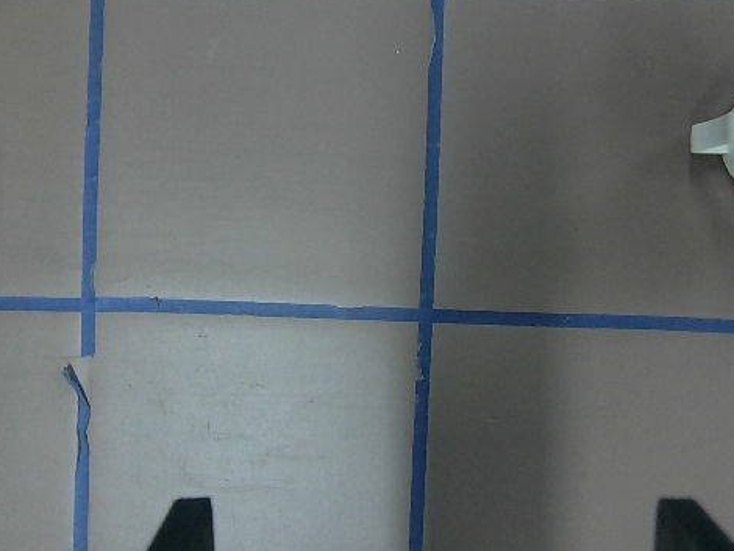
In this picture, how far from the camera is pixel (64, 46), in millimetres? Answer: Pixel (64, 46) sits about 515 mm away.
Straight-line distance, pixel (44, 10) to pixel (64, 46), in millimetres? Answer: Straight line: 29 mm.
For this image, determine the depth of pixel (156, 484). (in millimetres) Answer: Roughly 530 mm.
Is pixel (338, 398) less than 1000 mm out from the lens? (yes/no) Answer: Yes
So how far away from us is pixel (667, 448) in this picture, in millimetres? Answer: Estimated at 525 mm.
